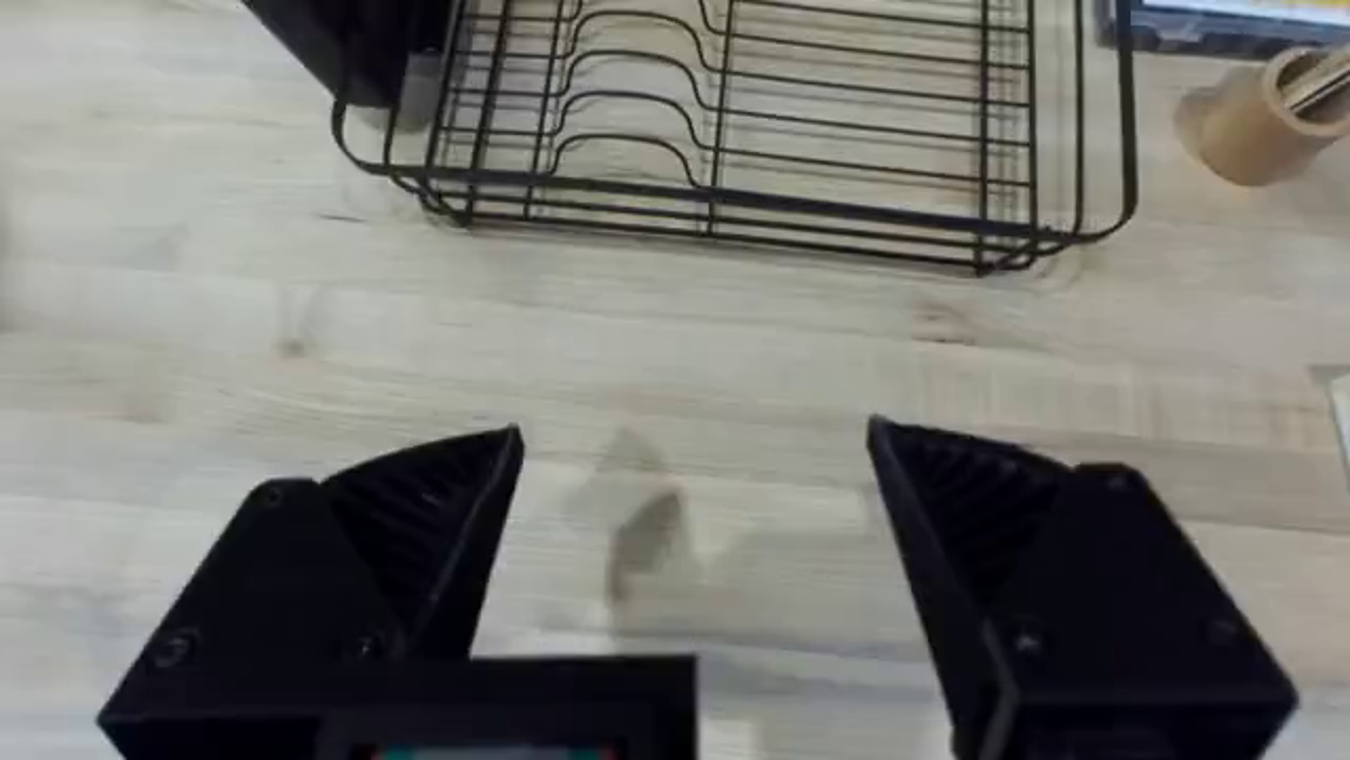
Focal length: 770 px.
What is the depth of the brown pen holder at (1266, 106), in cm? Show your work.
Actual span ≈ 6.9 cm
Edges: (1243, 70), (1301, 170)
Span in pixels = √((1301 - 1243)² + (170 - 70)²) = 116 px
Distance = focal length · actual span / span in pixels = 770 · 6.9 / 116 = 45.8 cm
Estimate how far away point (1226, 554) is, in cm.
42.3
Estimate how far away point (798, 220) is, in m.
0.47
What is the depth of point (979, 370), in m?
0.45
